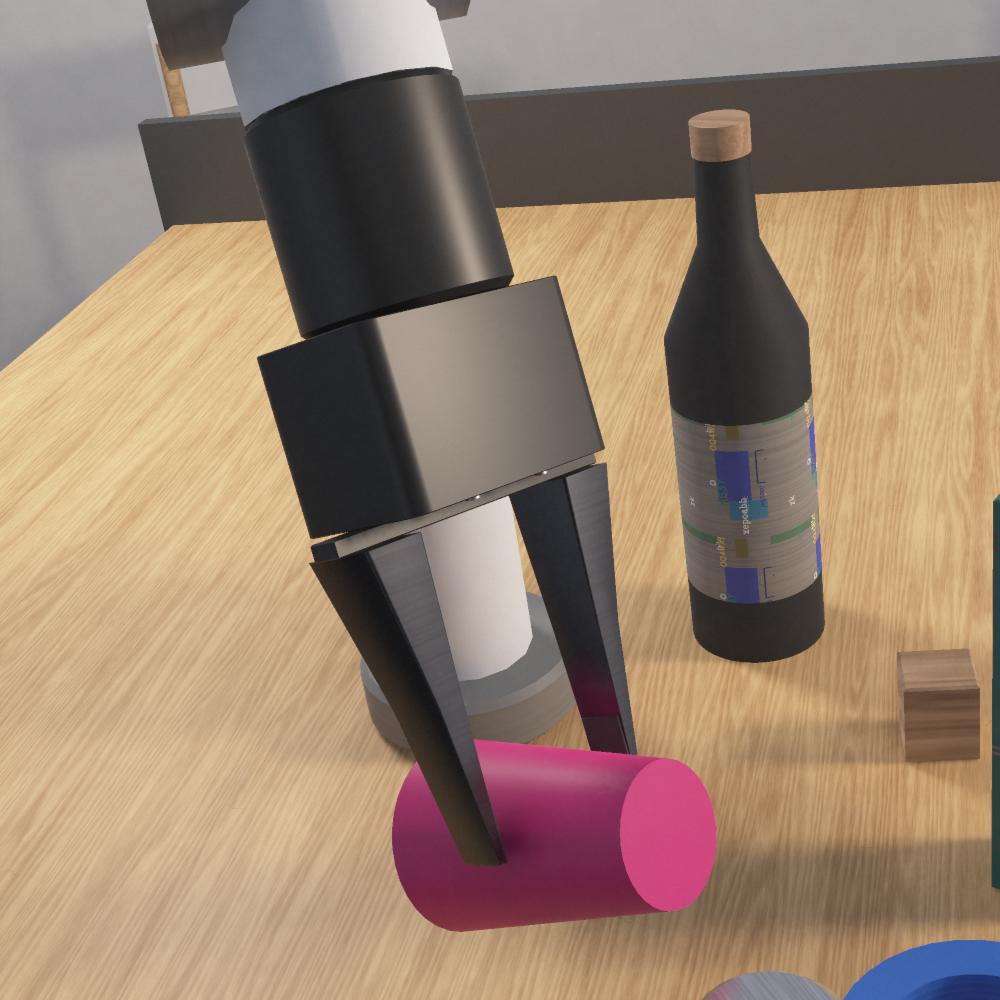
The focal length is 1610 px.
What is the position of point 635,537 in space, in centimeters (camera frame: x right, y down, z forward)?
(8.8, 2.4, 104.8)

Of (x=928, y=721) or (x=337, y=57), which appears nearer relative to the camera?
(x=337, y=57)

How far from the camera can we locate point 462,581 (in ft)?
2.764

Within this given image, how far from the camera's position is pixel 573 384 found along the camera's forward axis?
21.83 inches

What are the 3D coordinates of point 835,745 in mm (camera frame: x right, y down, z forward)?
(174, 127, 835)

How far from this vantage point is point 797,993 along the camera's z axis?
51.9 centimetres

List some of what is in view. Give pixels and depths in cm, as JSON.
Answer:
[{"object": "block", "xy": [938, 705], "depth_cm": 79.5}, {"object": "bottle", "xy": [743, 420], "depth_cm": 83.5}]

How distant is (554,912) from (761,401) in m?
0.366

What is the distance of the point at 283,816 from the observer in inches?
33.42

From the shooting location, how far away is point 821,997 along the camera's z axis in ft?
1.694

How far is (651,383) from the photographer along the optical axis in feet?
4.095

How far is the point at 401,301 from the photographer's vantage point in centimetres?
50.8

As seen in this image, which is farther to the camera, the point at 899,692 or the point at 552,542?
the point at 899,692

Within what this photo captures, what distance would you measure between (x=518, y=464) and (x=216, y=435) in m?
0.785

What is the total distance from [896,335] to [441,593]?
22.25 inches

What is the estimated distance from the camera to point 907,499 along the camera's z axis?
1041 mm

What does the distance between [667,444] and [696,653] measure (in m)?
0.264

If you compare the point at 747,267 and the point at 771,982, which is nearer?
the point at 771,982
